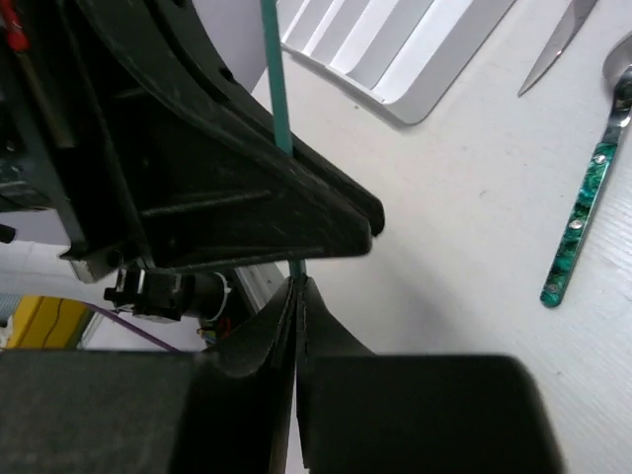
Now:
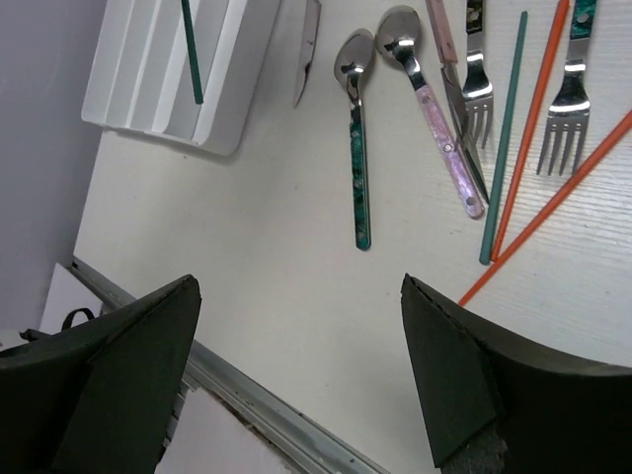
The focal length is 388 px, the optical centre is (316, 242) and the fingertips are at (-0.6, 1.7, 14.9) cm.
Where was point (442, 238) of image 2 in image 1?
out of view
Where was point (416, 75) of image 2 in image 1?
out of view
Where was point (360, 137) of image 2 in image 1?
[608, 166]
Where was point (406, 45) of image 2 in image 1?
out of view
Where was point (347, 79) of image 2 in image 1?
[618, 82]
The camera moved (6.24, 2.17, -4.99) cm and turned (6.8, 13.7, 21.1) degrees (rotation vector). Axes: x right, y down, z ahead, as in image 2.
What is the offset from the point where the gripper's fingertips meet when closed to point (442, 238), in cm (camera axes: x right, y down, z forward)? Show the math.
Match in image 1: out of view, so can't triangulate
Depth ≈ 30.1 cm
Right of the camera = (x - centre x) × depth / focal length = (442 - 316) × 30.1 / 388 = 9.8 cm
Down from the camera = (y - centre y) × depth / focal length = (238 - 242) × 30.1 / 388 = -0.3 cm
Offset = (right, down, depth) - fingertips = (9.8, -0.3, 30.1) - (-0.6, 1.7, 14.9) = (10.4, -2.0, 15.2) cm
Between the fingers? no
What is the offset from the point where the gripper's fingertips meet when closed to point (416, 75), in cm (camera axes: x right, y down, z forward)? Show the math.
Match in image 1: out of view, so can't triangulate
Depth ≈ 31.9 cm
Right of the camera ≈ 8.3 cm
Down from the camera ≈ -13.9 cm
Offset = (right, down, depth) - fingertips = (8.3, -13.9, 31.9) - (-0.6, 1.7, 14.9) = (8.9, -15.6, 17.0) cm
Between the fingers? no
